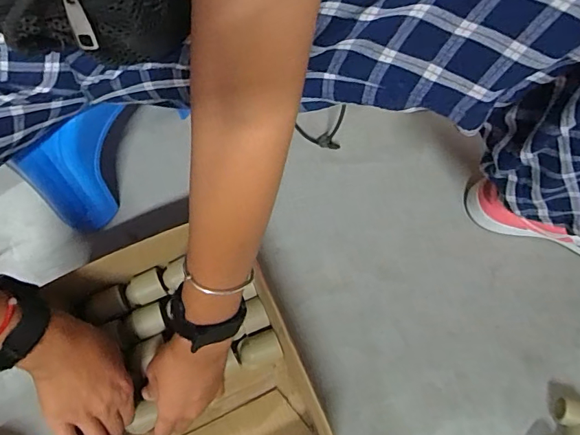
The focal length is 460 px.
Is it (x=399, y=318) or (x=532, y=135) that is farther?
(x=399, y=318)

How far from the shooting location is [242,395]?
0.53 m

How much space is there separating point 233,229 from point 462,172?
0.46m

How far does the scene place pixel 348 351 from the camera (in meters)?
0.57

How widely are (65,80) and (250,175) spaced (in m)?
0.18

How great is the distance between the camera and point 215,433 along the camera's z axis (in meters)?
0.51

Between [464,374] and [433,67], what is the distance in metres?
0.41

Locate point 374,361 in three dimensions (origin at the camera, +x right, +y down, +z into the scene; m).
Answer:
(0.102, 0.174, 0.561)

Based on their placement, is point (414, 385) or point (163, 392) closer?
point (163, 392)

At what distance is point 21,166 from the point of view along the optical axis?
0.47 metres

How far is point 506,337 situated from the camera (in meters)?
0.57

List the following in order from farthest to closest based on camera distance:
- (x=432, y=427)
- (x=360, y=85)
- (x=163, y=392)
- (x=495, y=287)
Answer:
(x=495, y=287), (x=432, y=427), (x=163, y=392), (x=360, y=85)

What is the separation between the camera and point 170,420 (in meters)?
0.43

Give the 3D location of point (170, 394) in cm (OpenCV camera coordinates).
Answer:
(-11.2, 16.6, 42.2)

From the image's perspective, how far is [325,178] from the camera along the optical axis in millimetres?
626

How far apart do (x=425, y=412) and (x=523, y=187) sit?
0.28 metres

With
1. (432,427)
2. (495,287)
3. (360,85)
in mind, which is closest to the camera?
(360,85)

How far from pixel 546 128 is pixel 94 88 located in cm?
34.6

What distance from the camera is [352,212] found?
2.039 feet

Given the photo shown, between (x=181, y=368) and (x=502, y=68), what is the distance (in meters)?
0.34

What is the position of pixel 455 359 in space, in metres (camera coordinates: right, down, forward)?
(0.199, 0.171, 0.564)

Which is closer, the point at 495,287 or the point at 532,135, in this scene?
the point at 532,135

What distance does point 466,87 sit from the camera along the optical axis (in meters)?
0.29
